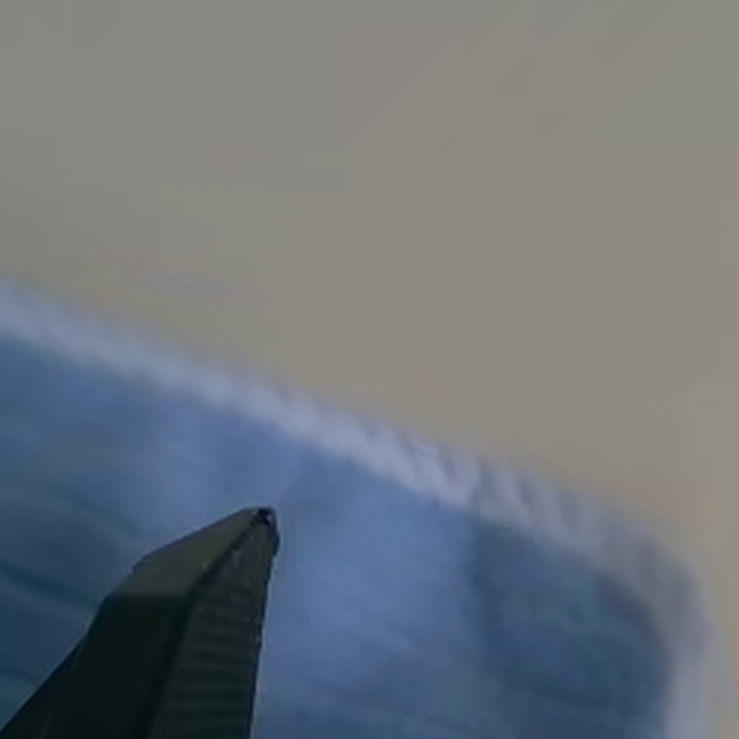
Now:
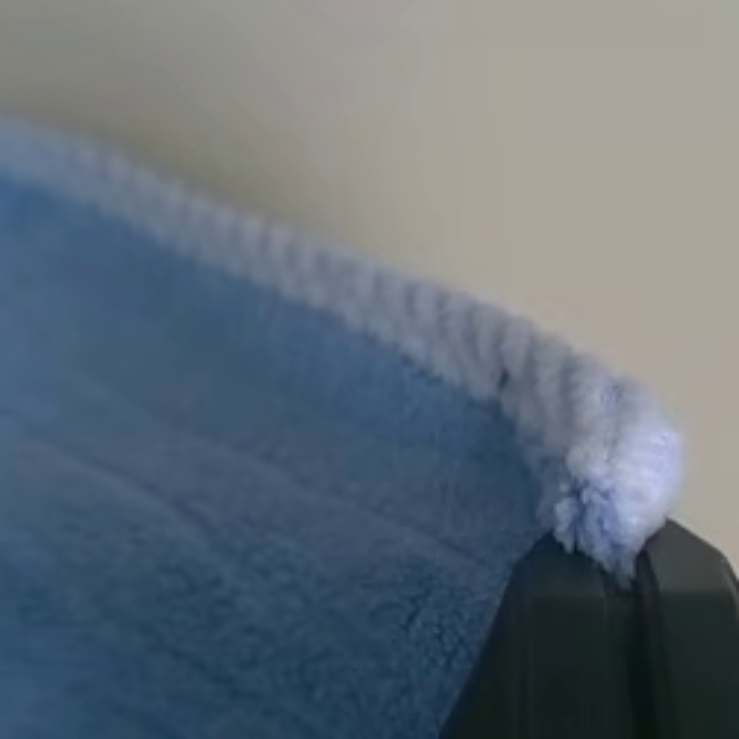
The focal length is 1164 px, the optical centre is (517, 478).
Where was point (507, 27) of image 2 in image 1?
[321, 49]
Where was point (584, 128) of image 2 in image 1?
[426, 137]
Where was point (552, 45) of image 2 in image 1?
[374, 61]
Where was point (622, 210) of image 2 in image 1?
[487, 213]
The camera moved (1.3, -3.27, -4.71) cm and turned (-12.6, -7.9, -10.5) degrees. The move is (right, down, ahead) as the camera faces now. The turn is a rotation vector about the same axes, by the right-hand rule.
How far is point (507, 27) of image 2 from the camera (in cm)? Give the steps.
In image 1: (321, 49)
Lens distortion: small
Corrected for the turn = (321, 49) rotated by (12.6, 7.9, 10.5) degrees = (585, -284)
Disparity in y = -284 - 27 = -311 px
Pixels from centre = -284 - 478 = -762 px
Depth = (focal length * move down - pixels from centre * move ahead) / disparity = (1164 * (-3.27) - (-762) * (-4.71)) / (-311) = (-3806.28 - 3589.02) / (-311) = -7395.3 / (-311) = 23.8 cm
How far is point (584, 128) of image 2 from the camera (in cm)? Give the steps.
In image 1: (426, 137)
Lens distortion: small
Corrected for the turn = (426, 137) rotated by (12.6, 7.9, 10.5) degrees = (681, -163)
Disparity in y = -163 - 128 = -291 px
Pixels from centre = -163 - 478 = -641 px
Depth = (focal length * move down - pixels from centre * move ahead) / disparity = (1164 * (-3.27) - (-641) * (-4.71)) / (-291) = (-3806.28 - 3019.11) / (-291) = -6825.39 / (-291) = 23.5 cm
